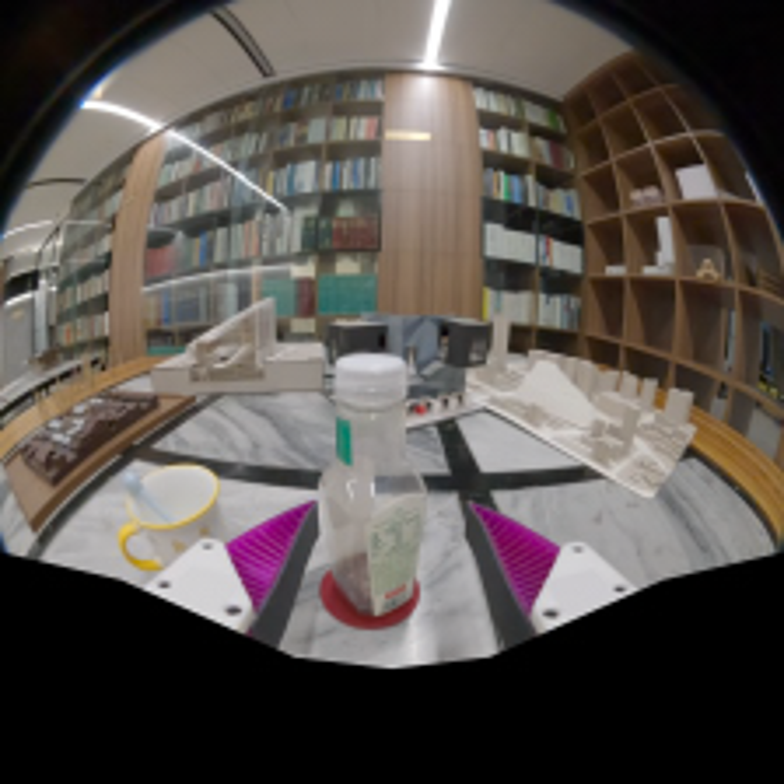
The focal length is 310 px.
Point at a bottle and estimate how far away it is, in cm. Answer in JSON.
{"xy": [372, 498], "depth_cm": 16.4}
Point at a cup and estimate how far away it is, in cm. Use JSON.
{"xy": [190, 495], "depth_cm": 23.8}
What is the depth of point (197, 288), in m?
2.083
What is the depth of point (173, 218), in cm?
186.0
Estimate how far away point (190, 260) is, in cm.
200.8
